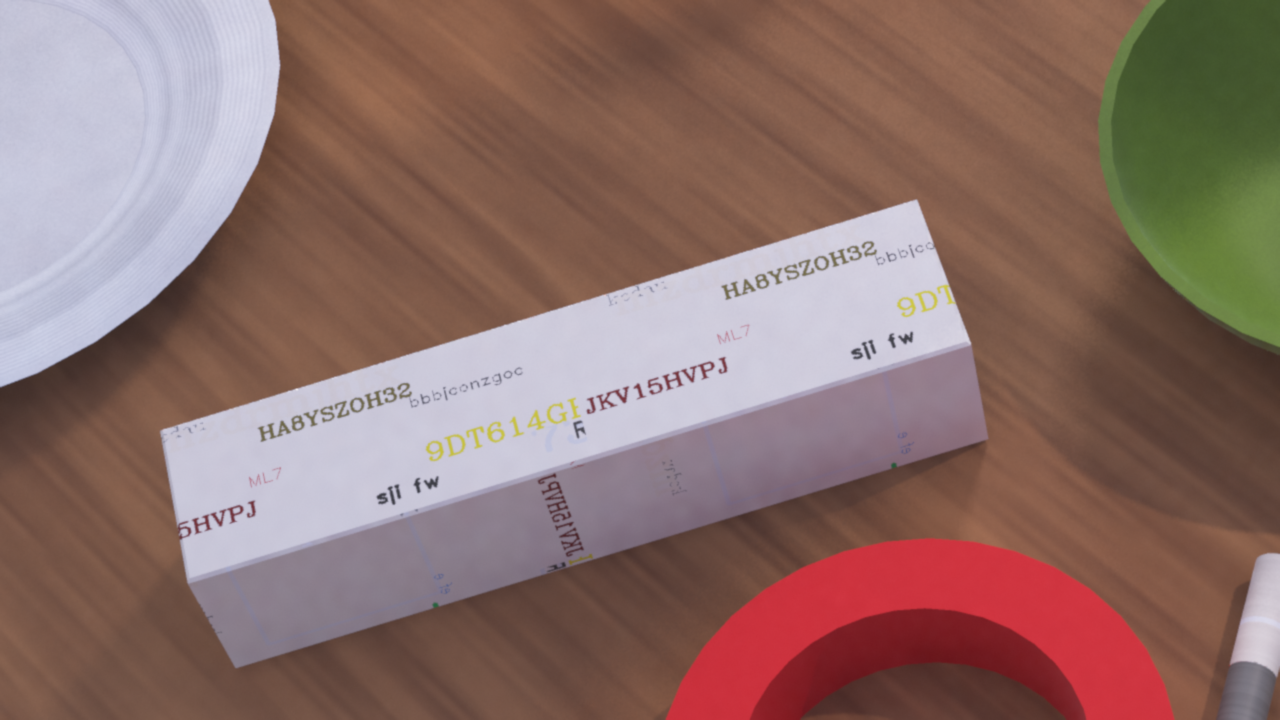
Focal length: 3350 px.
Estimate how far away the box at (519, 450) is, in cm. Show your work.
True size ≈ 18.5 cm
Edges: (182, 553), (960, 317)
Size in pixels = sqrt((960 - 182)^2 + (553 - 317)^2) = 813 px
Depth = focal length * true size / size in pixels = 3350 * 18.5 / 813 = 76.2 cm
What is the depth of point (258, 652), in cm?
78.6
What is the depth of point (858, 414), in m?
0.77
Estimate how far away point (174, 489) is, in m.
0.77
